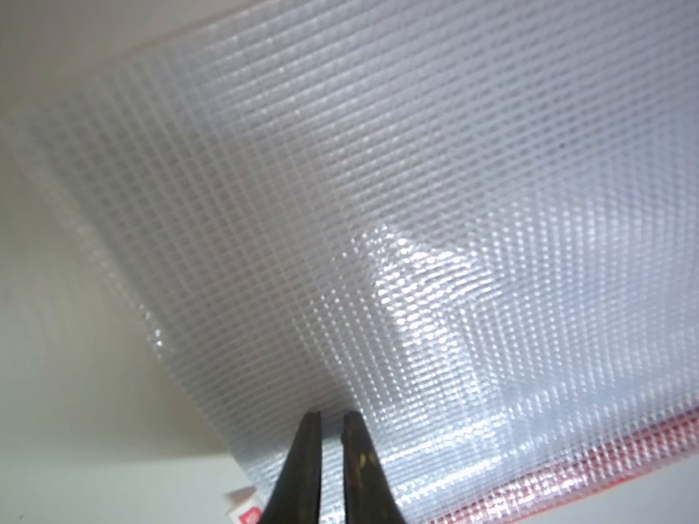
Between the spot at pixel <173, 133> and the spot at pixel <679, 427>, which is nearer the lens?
spot at pixel <173, 133>
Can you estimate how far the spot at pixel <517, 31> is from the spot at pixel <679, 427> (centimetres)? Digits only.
14.5
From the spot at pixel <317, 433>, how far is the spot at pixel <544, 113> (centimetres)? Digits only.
9.6
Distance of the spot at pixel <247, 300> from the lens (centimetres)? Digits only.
7.5
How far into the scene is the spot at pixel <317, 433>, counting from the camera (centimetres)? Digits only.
8.3
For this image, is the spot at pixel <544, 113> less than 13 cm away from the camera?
Yes
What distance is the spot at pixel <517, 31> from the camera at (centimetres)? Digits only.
6.5
